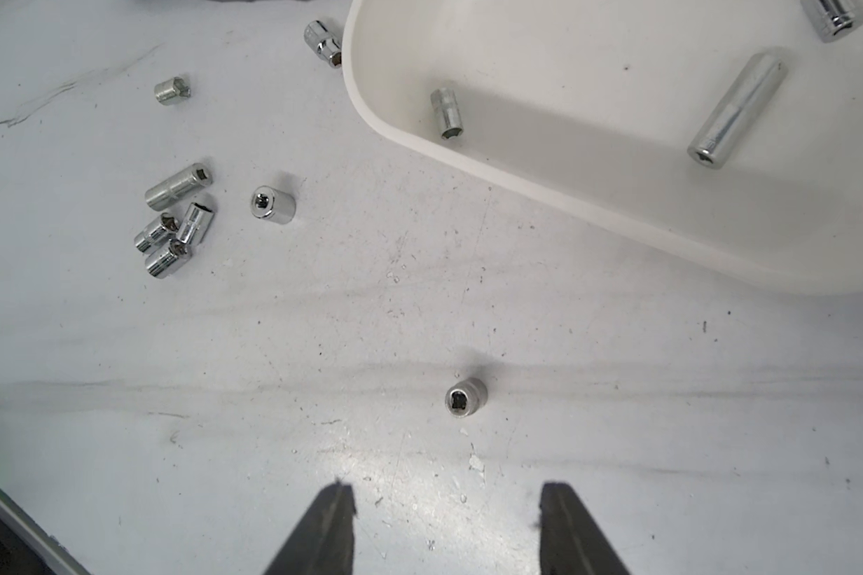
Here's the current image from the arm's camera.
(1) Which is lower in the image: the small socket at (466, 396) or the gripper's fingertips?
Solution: the gripper's fingertips
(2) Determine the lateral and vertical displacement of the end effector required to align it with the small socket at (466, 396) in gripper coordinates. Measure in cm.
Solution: right by 0.8 cm / down by 7.8 cm
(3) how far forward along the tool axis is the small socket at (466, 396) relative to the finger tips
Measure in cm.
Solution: 11.2 cm
